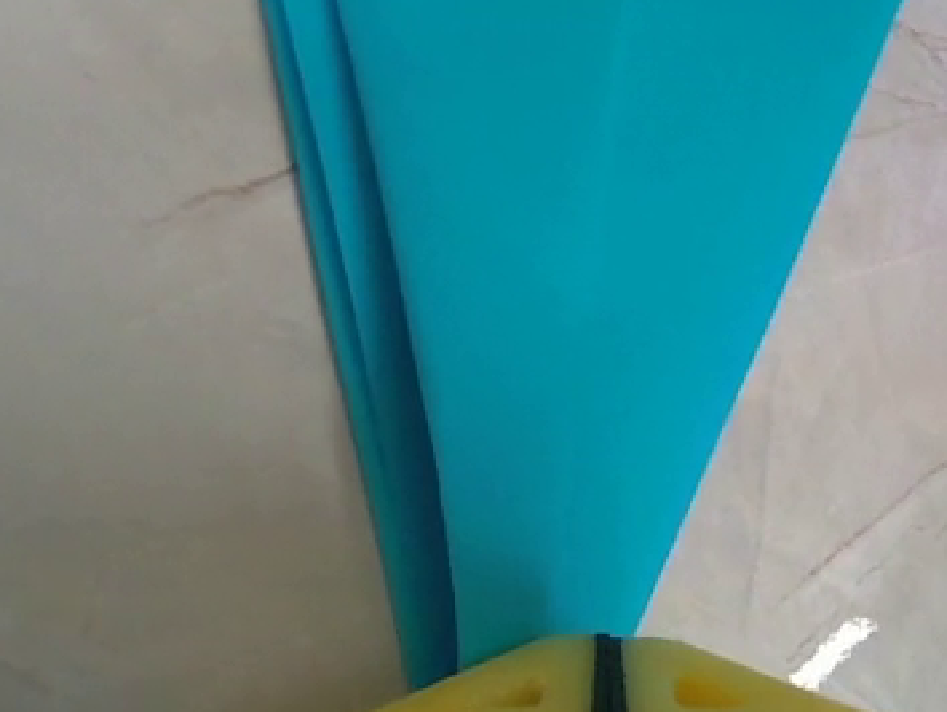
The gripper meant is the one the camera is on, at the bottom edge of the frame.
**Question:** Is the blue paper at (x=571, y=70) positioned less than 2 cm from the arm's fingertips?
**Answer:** no

